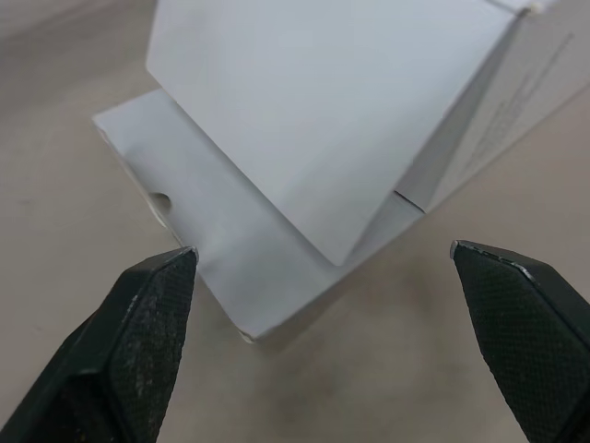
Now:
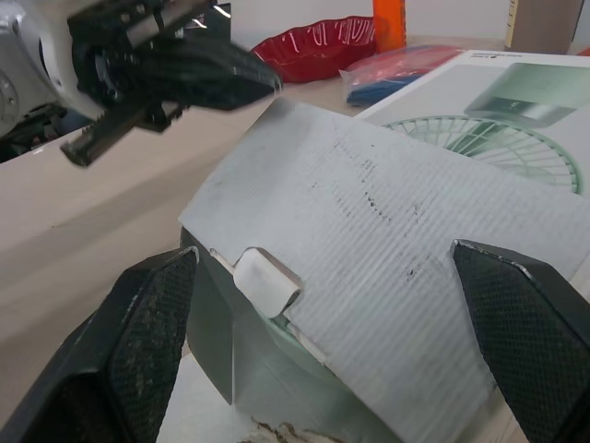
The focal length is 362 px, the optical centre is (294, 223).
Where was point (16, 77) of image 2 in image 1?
out of view
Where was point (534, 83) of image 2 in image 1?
out of view
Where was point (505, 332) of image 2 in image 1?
on the gripper
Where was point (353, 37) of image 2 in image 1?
out of view
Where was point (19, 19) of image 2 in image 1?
out of view
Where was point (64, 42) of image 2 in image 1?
out of view
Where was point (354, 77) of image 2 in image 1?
out of view
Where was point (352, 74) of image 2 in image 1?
out of view
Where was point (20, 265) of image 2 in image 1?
out of view
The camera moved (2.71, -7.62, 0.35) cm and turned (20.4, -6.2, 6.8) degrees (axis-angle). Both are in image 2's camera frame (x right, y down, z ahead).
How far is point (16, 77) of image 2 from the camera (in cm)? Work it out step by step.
In image 1: out of view, so can't triangulate
Depth ≈ 21.1 cm
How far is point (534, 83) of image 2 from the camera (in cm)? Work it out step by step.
In image 1: out of view, so can't triangulate
Depth ≈ 20.7 cm
